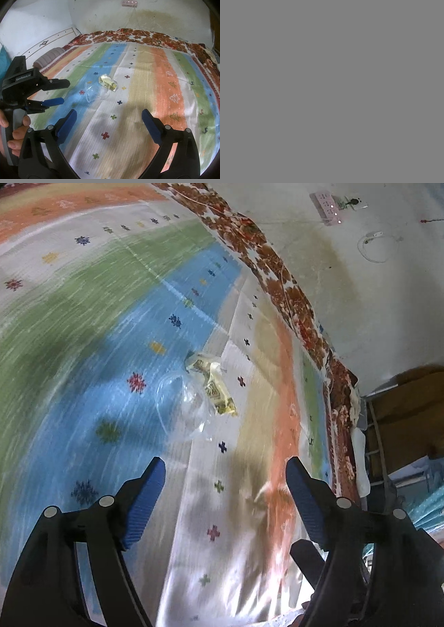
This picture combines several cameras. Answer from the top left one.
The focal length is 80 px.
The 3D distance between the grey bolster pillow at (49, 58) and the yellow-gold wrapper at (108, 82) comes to 0.792 meters.
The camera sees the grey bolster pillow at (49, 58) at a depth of 0.688 meters.
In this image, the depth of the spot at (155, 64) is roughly 0.375 meters.
